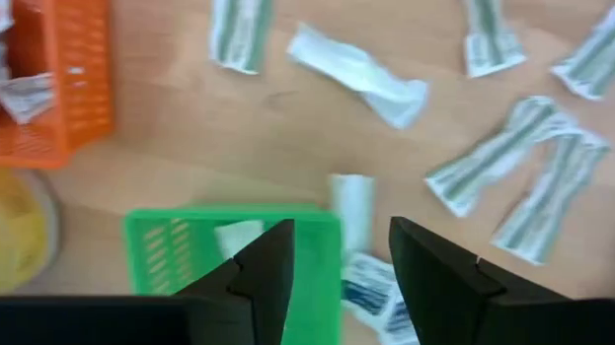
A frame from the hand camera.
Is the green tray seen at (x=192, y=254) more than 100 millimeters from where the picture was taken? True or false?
True.
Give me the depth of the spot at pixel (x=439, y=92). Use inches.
Around 7.6 inches.
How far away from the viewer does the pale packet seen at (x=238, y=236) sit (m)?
The depth is 0.221 meters.
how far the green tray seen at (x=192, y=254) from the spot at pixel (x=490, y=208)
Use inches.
Looks like 8.2 inches.
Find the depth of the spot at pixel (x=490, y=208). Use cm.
That's 20.7 centimeters.
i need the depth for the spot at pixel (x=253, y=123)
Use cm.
Maybe 21.1 centimeters.
